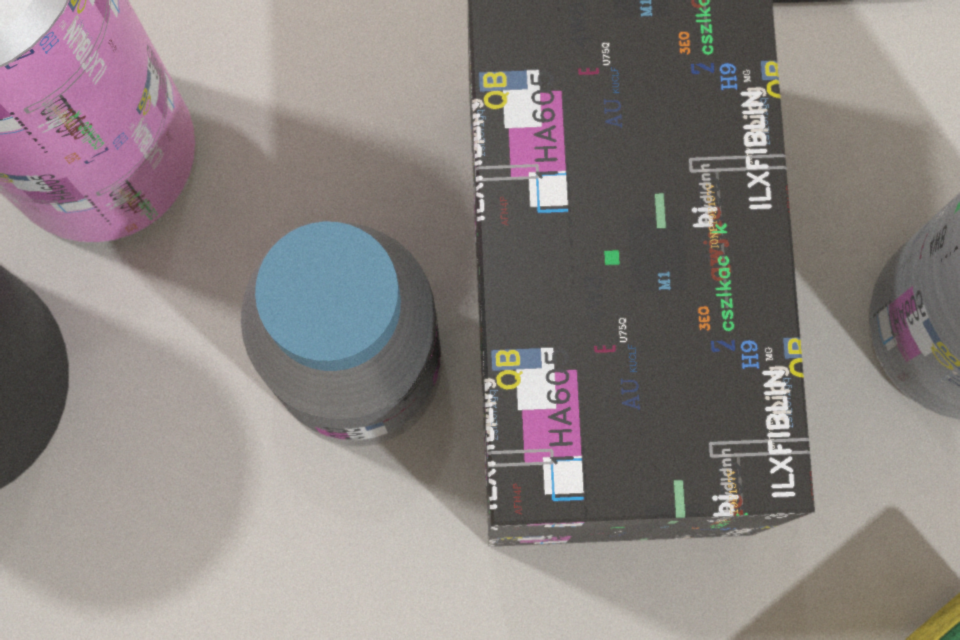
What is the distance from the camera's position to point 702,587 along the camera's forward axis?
0.411 metres

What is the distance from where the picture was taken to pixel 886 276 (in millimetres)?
408

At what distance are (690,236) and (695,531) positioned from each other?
0.261ft

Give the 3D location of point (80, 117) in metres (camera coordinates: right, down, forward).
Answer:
(-0.086, -0.044, 0.342)

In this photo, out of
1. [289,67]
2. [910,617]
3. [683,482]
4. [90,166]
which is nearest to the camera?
[683,482]

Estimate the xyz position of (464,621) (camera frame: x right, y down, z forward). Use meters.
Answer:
(-0.004, 0.078, 0.409)

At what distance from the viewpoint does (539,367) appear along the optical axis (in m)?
0.340

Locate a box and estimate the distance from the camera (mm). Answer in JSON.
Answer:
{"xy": [634, 272], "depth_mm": 344}

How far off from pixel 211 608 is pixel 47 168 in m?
0.123

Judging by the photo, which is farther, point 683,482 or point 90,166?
point 90,166

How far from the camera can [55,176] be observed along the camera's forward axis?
36.5cm

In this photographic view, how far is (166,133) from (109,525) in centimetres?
10.4

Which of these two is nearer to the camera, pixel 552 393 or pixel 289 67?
pixel 552 393

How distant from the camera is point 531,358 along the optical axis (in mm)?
341

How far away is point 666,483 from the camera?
1.101 feet

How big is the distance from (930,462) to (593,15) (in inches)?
6.05

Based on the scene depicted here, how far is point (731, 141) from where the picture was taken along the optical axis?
13.79 inches

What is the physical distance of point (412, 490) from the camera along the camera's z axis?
16.36 inches
